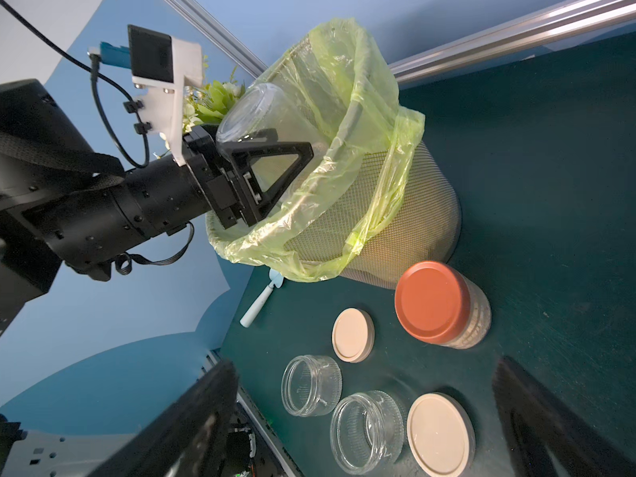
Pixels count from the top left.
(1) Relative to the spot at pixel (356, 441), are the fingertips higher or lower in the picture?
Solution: higher
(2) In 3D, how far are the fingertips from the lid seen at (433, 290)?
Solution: 0.215 m
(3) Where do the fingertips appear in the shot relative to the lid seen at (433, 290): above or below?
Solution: below
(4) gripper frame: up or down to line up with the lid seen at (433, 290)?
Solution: down
